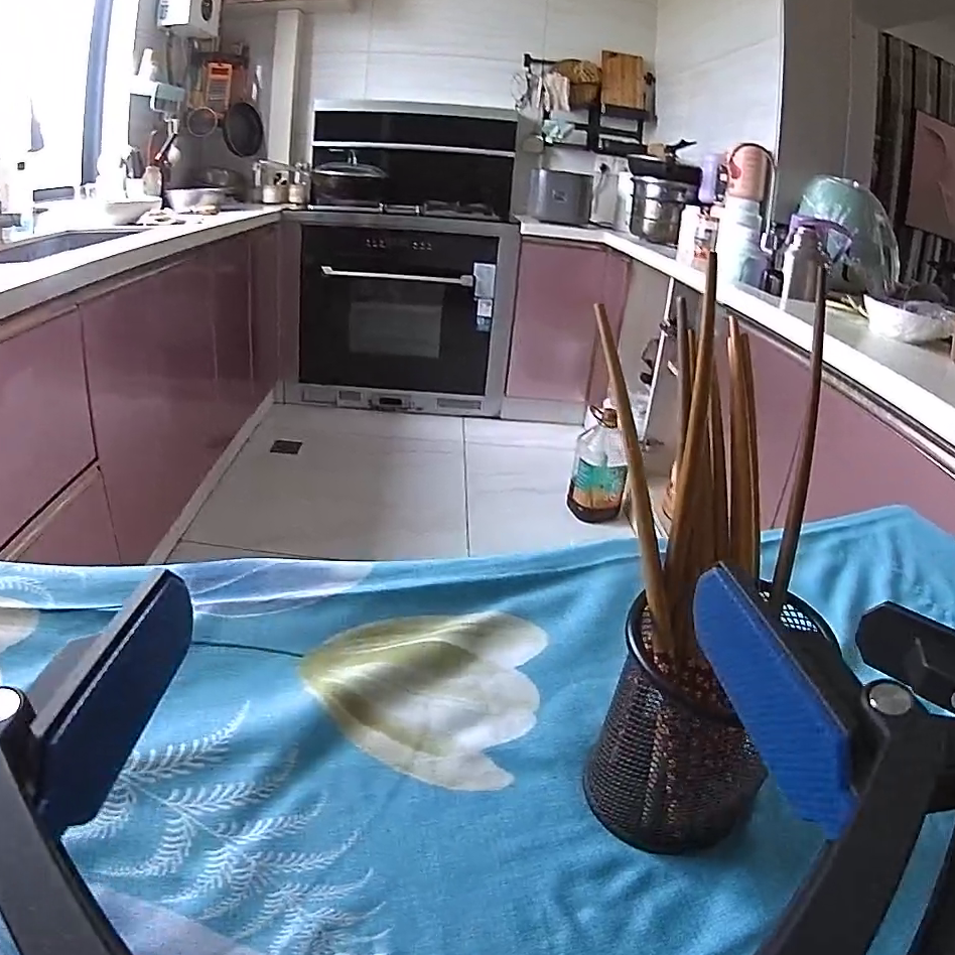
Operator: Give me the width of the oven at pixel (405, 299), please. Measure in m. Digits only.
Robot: 0.82
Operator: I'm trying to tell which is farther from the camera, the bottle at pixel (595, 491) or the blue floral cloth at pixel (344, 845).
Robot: bottle
